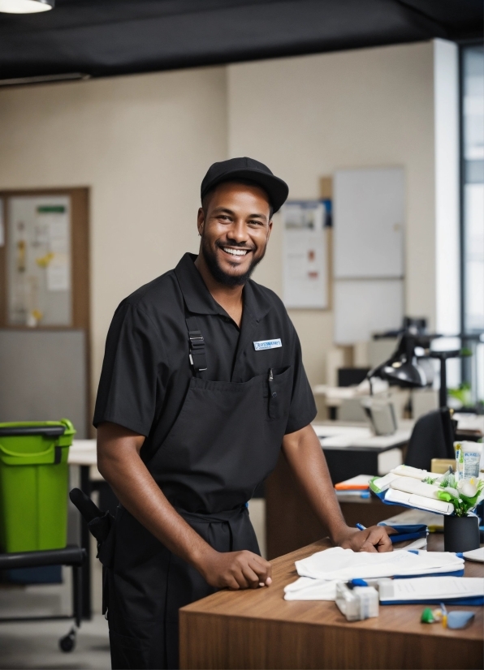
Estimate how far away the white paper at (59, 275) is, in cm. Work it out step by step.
Edge pixels: (57, 254), (58, 291)
Real size: about 30.3 cm
Size in the image = sqrt((58 - 57)^2 + (291 - 254)^2) = 37 px
Focal length: about 900 px
Distance = focal length * real size / size in the image = 900 * 30.3 / 37 = 737.0 cm
